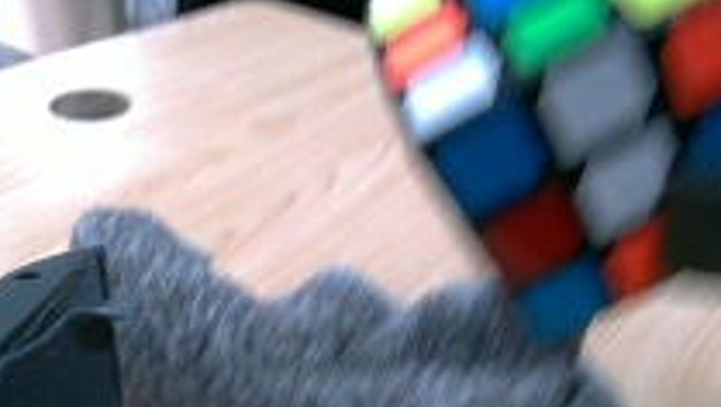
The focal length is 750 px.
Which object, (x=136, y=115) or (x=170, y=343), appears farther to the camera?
(x=136, y=115)

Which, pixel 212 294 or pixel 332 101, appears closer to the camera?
pixel 212 294

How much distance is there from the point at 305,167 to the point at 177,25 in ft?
0.806

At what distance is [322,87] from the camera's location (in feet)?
1.747

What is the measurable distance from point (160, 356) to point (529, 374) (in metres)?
0.113

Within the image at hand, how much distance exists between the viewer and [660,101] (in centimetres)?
12.1

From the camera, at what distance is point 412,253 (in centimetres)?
36.7

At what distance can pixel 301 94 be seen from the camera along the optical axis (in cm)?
51.8

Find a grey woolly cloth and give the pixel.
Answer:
(319, 377)

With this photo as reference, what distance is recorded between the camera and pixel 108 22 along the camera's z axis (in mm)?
1916

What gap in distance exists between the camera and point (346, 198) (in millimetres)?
406

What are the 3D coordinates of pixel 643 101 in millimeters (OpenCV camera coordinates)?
(45, -16, 121)

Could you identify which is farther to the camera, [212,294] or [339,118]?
[339,118]

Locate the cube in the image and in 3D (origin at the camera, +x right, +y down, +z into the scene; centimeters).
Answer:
[591, 81], at (3.6, -1.9, 11.9)

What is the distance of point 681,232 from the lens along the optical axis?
123mm

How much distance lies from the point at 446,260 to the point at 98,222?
180mm

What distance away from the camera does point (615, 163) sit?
0.407 feet

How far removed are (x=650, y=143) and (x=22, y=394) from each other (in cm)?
10.0

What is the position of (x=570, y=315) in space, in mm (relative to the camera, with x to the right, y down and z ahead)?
(38, 20, 134)
